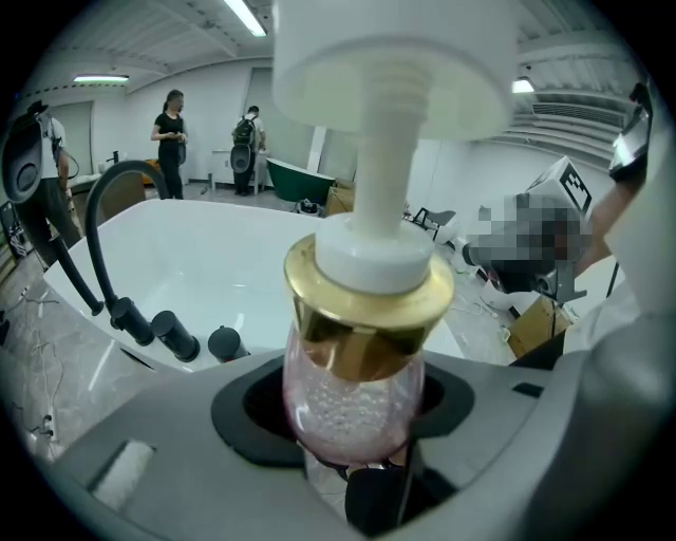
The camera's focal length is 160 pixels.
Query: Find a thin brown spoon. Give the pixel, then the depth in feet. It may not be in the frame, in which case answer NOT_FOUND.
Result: NOT_FOUND
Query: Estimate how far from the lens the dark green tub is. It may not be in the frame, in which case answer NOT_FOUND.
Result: about 7.9 ft
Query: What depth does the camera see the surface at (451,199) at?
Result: about 10.6 ft
